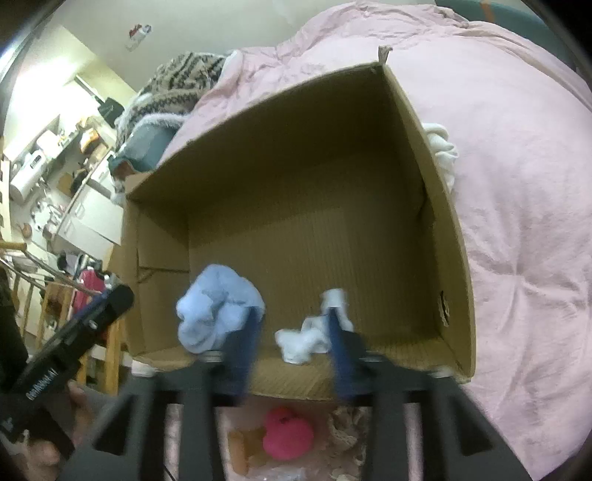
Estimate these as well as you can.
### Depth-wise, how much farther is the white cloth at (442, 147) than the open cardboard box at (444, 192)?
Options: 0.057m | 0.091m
0.091m

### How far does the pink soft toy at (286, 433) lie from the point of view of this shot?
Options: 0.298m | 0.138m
0.138m

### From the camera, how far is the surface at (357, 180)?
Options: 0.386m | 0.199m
0.199m

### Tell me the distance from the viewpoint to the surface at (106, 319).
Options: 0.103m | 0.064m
0.103m

